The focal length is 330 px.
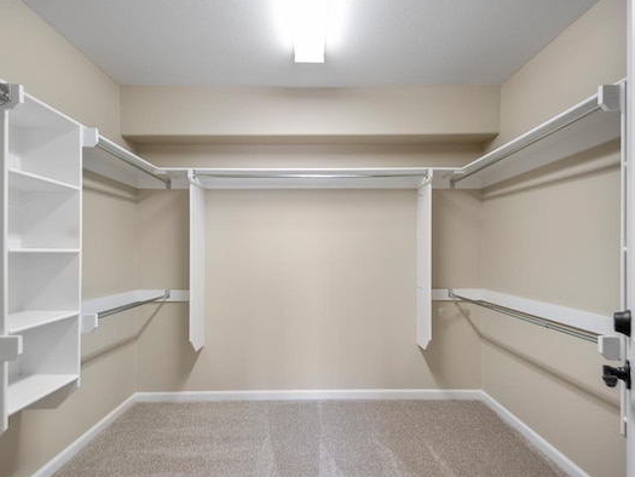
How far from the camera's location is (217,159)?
273 centimetres

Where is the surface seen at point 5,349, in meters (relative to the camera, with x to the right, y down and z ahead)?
(-1.18, 0.42, 1.18)

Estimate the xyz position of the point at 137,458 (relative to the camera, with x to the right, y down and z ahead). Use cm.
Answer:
(-109, 133, 191)

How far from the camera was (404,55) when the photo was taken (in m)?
2.18

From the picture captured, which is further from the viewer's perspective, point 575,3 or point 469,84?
point 469,84

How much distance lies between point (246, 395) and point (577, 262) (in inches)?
97.3

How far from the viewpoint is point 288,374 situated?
8.87 ft

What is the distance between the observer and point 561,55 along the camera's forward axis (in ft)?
6.53

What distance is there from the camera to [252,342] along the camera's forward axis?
2.71 meters

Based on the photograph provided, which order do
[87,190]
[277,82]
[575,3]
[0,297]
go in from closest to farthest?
[0,297]
[575,3]
[87,190]
[277,82]

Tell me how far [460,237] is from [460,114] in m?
1.00

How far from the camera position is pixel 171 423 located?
230 centimetres

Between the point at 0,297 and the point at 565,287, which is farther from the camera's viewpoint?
the point at 565,287

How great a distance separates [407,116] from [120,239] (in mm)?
2417

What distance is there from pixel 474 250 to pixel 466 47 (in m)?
1.54

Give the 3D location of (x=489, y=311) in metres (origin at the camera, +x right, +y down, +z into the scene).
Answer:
(1.39, 0.60, 2.69)

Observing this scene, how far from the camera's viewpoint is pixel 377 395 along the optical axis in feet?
8.84

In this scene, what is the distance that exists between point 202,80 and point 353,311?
2.18 meters

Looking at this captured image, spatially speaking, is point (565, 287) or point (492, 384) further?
point (492, 384)

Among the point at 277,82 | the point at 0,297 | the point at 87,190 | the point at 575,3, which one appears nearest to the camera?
the point at 0,297

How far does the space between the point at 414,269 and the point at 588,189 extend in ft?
4.23

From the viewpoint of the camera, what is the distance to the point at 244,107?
2532 millimetres

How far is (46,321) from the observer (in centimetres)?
141
